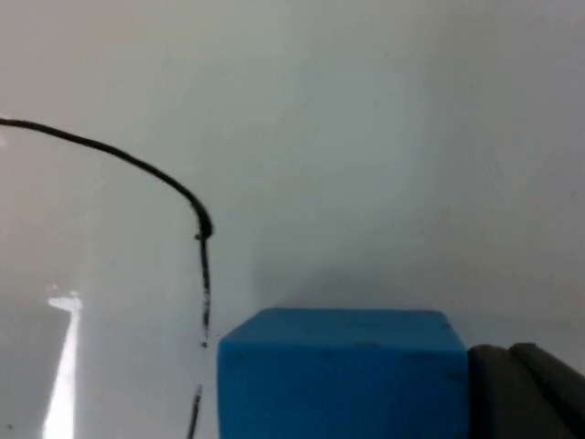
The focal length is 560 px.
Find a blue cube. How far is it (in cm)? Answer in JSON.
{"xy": [305, 374], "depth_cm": 11.1}
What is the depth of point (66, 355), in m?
0.176
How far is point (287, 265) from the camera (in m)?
0.165
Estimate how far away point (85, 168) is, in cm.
17.4
